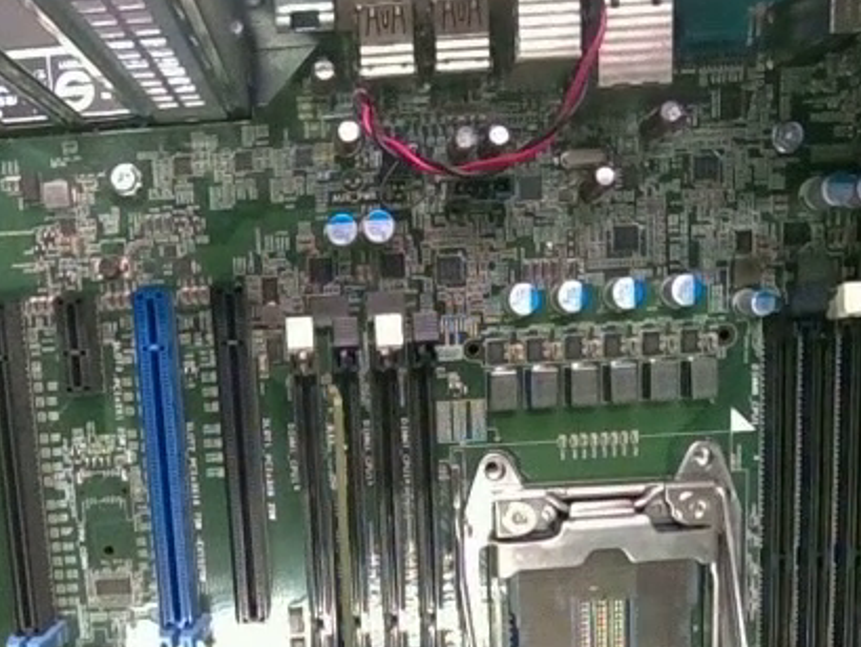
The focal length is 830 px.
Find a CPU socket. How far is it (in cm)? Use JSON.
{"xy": [605, 622], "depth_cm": 22.7}
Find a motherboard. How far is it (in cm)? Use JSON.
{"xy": [173, 419], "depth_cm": 21.6}
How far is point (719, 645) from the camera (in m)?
0.228
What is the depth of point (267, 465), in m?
0.225
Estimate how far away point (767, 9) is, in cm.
20.3
